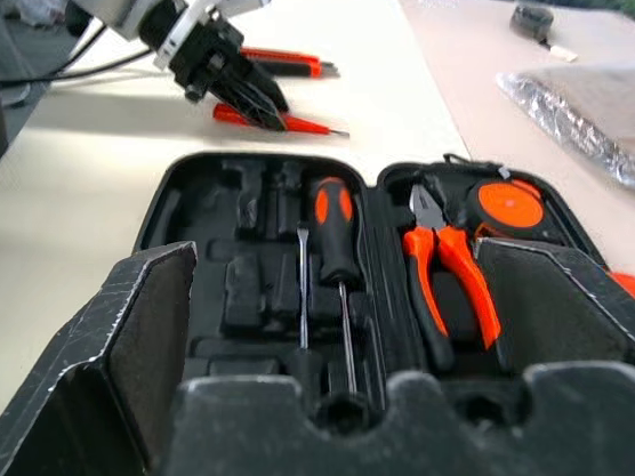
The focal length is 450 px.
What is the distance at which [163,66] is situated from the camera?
0.352 m

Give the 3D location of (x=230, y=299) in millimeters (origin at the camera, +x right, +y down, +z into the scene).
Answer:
(-48, 34, 246)

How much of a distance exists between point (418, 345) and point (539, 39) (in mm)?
539

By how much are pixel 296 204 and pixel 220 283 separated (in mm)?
77

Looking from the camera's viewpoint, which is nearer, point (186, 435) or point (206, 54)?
point (186, 435)

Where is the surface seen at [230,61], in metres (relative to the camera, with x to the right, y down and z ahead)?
(-0.069, -0.141, 0.356)

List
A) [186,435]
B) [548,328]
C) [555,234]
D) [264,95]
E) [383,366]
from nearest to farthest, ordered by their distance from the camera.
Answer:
[186,435], [548,328], [383,366], [555,234], [264,95]

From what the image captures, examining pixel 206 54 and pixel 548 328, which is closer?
pixel 548 328

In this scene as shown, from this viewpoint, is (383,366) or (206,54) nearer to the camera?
(383,366)

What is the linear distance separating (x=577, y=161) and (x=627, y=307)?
1.368ft

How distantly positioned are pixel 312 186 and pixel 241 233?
0.063 metres

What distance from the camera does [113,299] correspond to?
6.6 cm

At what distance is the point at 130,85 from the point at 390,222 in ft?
1.004

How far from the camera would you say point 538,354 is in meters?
0.078

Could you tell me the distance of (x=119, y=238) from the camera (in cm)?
30.5

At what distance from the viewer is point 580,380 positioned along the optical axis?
0.164 feet

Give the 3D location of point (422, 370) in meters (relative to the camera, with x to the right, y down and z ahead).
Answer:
(0.051, 0.065, 0.218)

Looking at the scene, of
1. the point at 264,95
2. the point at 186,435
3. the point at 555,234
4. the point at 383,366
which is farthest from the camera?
the point at 264,95

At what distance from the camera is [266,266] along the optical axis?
0.272 meters

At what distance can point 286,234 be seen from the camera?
0.289 meters

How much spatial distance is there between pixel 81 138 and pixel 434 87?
1.254 ft

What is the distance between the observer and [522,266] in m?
0.084

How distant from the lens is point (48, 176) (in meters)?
0.334
